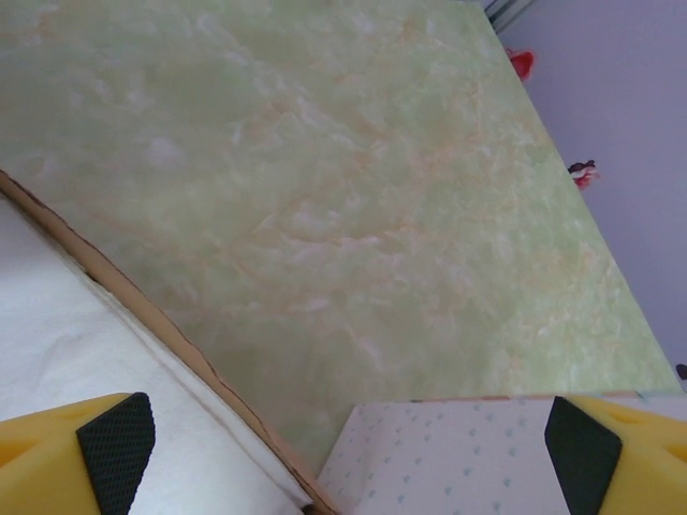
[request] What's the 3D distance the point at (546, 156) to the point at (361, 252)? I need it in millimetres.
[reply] 330
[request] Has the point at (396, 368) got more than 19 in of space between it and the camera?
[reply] Nope.
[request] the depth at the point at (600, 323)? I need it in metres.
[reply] 0.458
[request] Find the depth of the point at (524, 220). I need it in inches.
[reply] 17.2
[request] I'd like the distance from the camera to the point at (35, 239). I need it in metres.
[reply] 0.171
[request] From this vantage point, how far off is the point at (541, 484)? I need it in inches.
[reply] 5.7
